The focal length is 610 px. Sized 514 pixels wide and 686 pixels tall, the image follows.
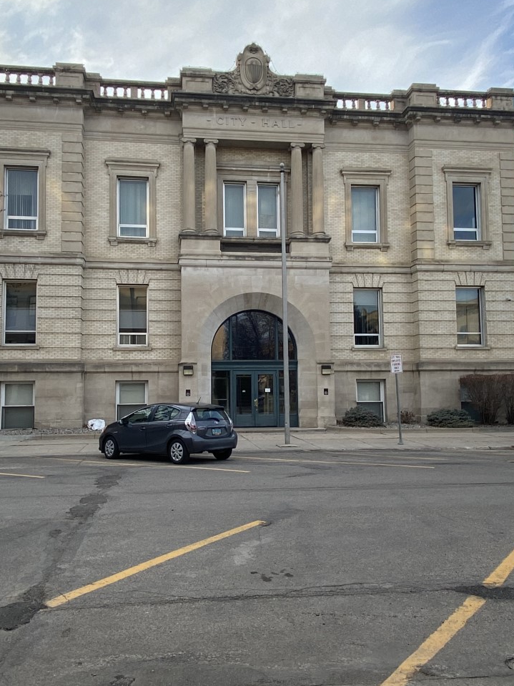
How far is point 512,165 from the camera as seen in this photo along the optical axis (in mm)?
27136

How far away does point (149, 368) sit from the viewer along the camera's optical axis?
24.2 meters

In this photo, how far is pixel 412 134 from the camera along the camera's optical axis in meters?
26.5

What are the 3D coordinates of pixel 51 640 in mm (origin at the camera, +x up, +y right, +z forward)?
(-2091, -1449, 4206)

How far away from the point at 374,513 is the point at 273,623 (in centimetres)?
404

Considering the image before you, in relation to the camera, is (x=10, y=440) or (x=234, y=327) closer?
(x=10, y=440)

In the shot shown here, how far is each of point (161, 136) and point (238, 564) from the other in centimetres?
2225

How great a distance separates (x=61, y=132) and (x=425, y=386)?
1813cm

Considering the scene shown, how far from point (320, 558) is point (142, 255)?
20046 mm

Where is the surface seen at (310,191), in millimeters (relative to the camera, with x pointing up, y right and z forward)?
(6419, 2255, 25758)

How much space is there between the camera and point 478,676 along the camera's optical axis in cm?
379

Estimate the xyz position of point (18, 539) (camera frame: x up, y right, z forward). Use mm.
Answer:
(-2289, -2783, 6955)

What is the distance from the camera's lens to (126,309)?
81.1 ft

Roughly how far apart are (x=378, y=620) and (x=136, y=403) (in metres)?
20.5

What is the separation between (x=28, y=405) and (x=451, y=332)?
17.6m

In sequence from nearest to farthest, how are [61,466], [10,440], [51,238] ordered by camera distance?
1. [61,466]
2. [10,440]
3. [51,238]

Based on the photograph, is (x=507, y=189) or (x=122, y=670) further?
(x=507, y=189)

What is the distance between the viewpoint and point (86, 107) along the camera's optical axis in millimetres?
24135

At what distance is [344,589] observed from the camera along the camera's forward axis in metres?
5.36

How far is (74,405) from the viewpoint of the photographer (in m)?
23.1

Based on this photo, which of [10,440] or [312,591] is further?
[10,440]

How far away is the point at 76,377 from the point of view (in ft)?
76.3

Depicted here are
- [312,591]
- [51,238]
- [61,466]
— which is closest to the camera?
[312,591]
